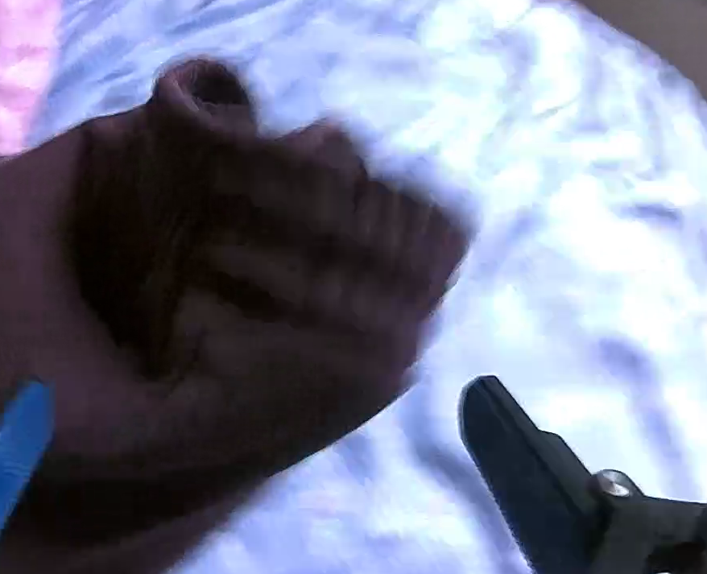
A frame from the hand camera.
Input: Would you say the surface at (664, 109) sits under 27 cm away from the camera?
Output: No
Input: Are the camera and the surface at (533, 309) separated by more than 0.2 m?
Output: Yes
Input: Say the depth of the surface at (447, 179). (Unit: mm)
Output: 347 mm
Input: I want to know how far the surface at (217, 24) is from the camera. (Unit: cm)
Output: 39.1 cm
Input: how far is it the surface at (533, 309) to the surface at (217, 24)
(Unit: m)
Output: 0.356 m
